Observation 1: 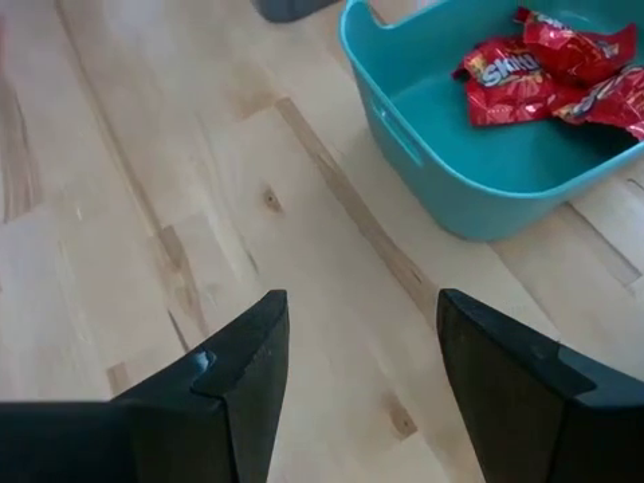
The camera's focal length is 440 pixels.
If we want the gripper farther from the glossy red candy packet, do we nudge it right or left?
left
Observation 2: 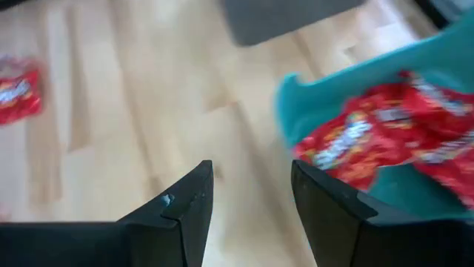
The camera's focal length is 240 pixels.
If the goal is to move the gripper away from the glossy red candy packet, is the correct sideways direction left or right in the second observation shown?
right
